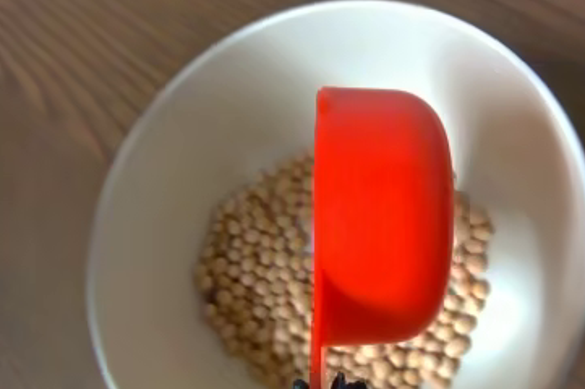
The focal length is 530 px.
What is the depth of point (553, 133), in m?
0.146
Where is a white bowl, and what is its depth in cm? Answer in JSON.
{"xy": [226, 122], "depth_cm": 21.7}
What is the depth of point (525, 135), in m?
0.161
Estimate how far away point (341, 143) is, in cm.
9.9
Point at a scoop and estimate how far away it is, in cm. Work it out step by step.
Position in the image: (384, 208)
Opposite edges: (313, 251), (449, 254)
Size in the image = sqrt((449 - 313)^2 + (254 - 251)^2) = 136 px
True size ≈ 2.6 cm
Distance from the camera = focal length * true size / size in the image = 530 * 2.6 / 136 = 10.1 cm
